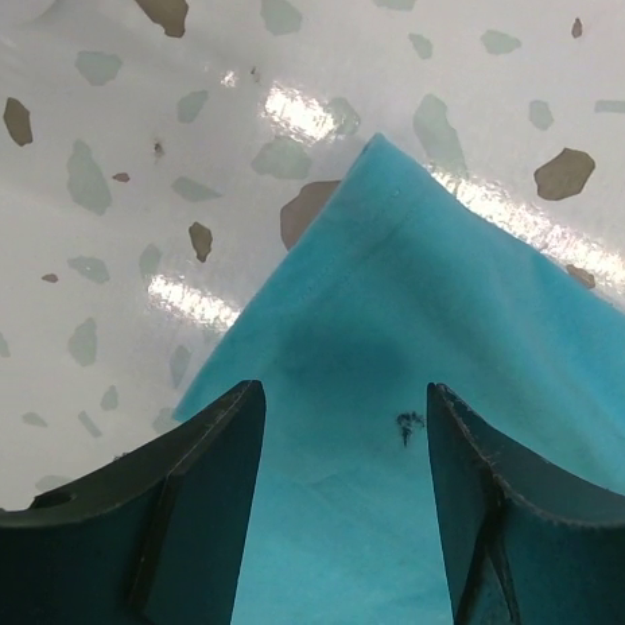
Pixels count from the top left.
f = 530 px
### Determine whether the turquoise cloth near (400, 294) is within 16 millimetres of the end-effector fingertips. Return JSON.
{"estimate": false}

